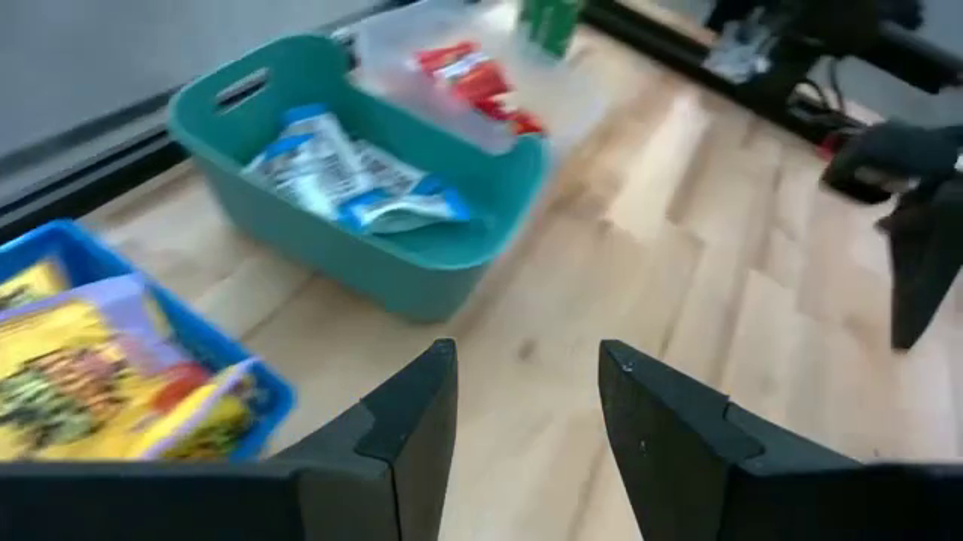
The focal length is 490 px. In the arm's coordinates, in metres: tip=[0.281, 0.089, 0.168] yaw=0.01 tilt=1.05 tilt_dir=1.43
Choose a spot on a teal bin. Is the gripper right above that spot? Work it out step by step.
Teal bin: pixel (334, 242)
Where the gripper would land: (420, 531)
Gap right in the image: about -0.065 m
Gap up in the image: about 0.123 m
Image right, in the arm's axes = (cos(yaw), sin(yaw)) = (cos(0.01), sin(0.01)) = (1.000, 0.010)
Image up, in the arm's axes = (-sin(yaw), cos(yaw)) = (-0.010, 1.000)
Move = gap right * image right + gap up * image up = -0.065 * (1.000, 0.010) + 0.123 * (-0.010, 1.000) = (-0.066, 0.122) m
New position = tip + move = (0.281, 0.089) + (-0.066, 0.122) = (0.215, 0.211) m
Distance to move = sqrt((-0.066)^2 + 0.122^2) = 0.139 m
Lined up (within 0.02 m)? 0.139 >= 0.02, so no
